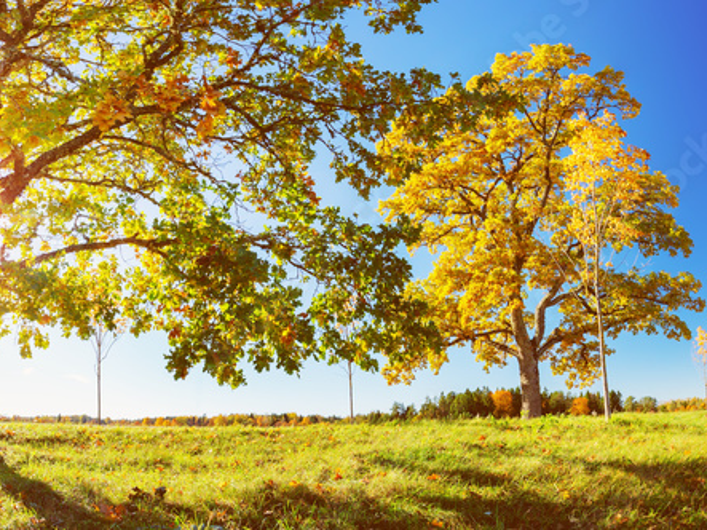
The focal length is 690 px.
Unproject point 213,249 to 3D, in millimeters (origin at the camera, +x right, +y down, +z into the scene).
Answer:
(-1890, -205, 9212)

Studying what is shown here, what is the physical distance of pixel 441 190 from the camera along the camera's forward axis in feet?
74.2

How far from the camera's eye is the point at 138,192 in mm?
12988

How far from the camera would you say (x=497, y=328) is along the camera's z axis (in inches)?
930

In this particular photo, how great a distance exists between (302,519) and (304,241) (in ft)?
15.1

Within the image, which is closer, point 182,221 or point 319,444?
point 182,221

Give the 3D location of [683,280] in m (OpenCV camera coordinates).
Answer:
(9.41, 0.45, 23.37)

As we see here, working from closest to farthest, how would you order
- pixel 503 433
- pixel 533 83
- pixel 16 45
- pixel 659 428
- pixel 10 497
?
pixel 10 497, pixel 16 45, pixel 503 433, pixel 659 428, pixel 533 83

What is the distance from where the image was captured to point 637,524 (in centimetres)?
671

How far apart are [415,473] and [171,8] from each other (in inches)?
254

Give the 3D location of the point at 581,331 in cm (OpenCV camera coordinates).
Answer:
(682, 206, 2389)

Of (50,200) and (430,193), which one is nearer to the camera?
(50,200)

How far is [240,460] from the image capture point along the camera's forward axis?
420 inches

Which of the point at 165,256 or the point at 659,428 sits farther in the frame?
the point at 659,428

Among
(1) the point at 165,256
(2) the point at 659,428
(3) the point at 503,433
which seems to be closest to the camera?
(1) the point at 165,256

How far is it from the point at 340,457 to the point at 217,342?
8.90 ft

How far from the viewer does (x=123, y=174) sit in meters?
13.8

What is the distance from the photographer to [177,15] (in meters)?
8.81

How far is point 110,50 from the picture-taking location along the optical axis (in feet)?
36.3

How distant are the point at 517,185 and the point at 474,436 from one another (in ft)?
39.4

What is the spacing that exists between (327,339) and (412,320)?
119 cm

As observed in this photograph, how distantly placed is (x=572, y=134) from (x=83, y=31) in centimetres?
1623

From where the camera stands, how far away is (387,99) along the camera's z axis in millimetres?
9648
